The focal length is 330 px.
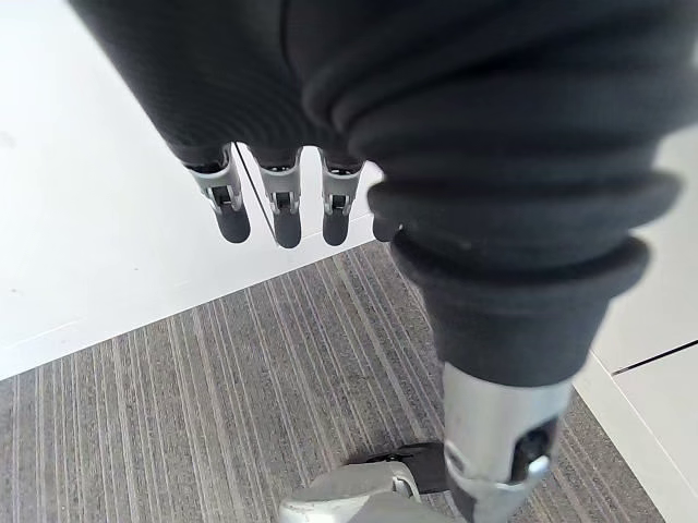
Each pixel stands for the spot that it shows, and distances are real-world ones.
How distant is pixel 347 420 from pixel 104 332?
45.4 cm

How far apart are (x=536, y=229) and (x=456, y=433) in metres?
0.065

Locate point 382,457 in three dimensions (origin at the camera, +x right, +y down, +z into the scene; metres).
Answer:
(0.038, 0.284, 0.503)

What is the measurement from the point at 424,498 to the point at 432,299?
21.13 inches

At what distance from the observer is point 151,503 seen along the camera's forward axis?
0.497 metres

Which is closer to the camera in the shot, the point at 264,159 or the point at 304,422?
the point at 264,159

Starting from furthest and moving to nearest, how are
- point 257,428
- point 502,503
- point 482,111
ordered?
point 257,428
point 502,503
point 482,111

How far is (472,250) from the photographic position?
62 mm

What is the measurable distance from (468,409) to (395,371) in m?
0.489

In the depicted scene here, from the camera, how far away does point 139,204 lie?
0.396m

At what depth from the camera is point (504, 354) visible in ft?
0.238

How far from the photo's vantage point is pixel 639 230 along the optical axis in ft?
1.009

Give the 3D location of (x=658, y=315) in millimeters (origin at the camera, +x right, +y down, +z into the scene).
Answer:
(298, 44, 325)

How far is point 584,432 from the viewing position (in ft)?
1.670

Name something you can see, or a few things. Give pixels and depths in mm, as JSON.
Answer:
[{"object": "white cabinet", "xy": [88, 218], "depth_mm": 385}]

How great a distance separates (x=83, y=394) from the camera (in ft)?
1.857

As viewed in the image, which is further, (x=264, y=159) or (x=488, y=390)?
(x=264, y=159)

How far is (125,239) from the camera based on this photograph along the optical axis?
43.2cm
